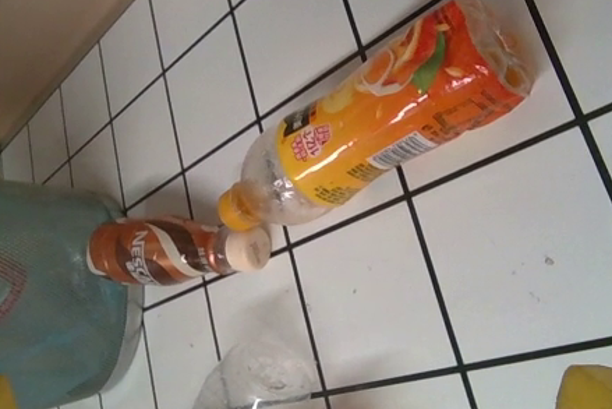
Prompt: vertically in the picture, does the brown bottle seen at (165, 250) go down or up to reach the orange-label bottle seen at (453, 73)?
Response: up

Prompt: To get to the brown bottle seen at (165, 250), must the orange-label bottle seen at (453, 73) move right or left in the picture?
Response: left

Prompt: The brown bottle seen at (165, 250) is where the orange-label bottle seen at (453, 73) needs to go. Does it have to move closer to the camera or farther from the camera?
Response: farther

